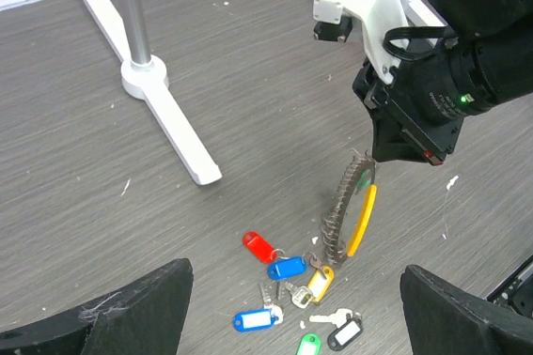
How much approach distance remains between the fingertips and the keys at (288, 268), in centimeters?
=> Looks like 16.0 cm.
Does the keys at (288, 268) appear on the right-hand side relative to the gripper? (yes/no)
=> No.
